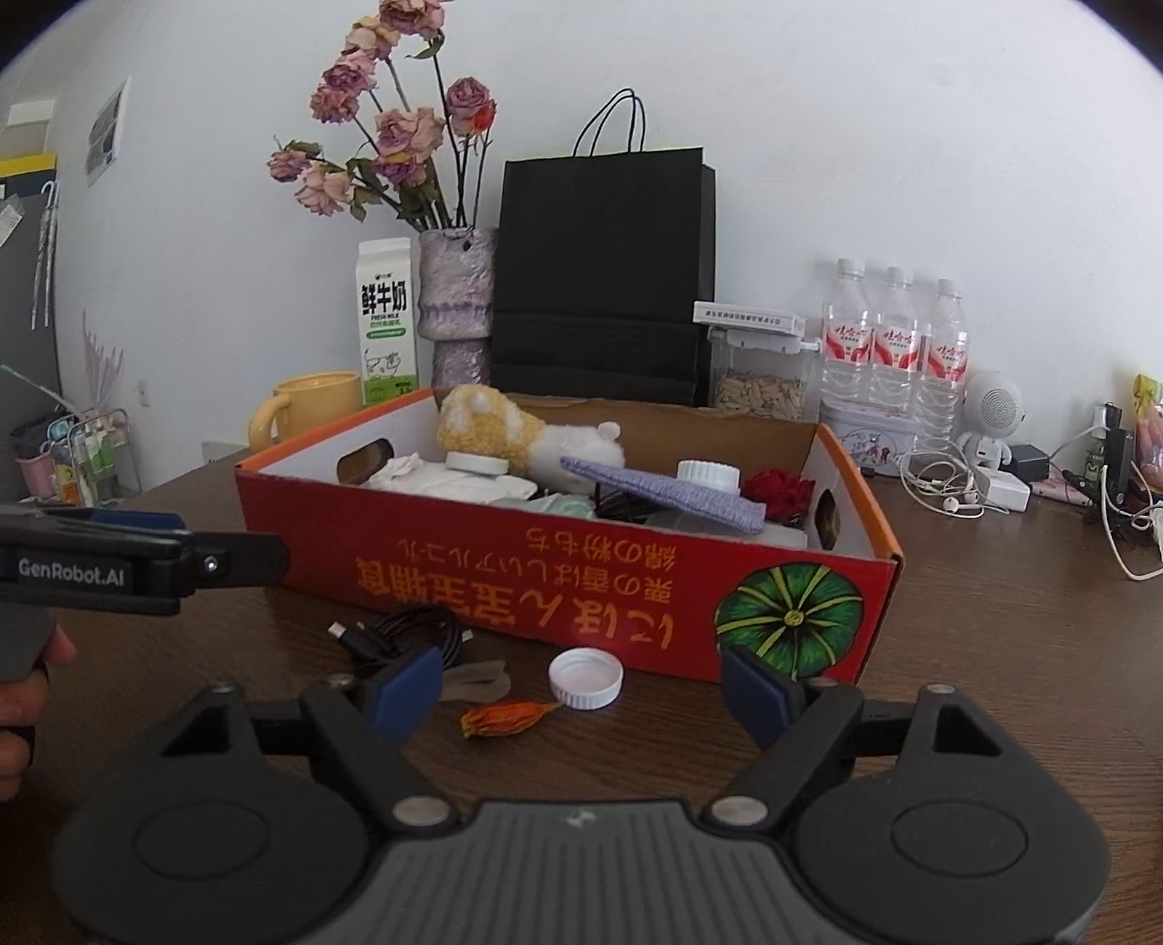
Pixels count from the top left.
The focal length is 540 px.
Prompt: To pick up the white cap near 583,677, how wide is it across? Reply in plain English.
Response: The white cap near 583,677 is roughly 30 mm across.

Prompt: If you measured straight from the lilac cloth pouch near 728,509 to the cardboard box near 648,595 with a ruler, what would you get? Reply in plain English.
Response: A string stretched from the lilac cloth pouch near 728,509 to the cardboard box near 648,595 would measure 60 mm.

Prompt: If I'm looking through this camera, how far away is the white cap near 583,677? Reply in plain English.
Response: The depth of the white cap near 583,677 is 216 mm.

